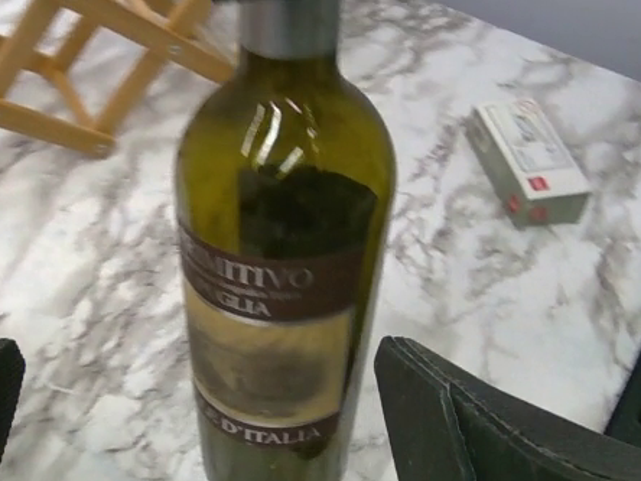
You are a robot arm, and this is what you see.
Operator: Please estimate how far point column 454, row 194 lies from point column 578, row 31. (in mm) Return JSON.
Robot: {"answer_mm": 296}
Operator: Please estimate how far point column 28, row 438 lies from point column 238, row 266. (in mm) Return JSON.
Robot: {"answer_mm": 268}
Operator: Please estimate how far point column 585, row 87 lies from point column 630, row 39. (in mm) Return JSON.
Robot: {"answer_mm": 97}
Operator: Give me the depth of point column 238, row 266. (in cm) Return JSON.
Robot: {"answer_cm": 19.6}
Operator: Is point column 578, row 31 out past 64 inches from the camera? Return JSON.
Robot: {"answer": false}
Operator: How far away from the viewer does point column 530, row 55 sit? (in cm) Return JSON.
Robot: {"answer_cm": 67.6}
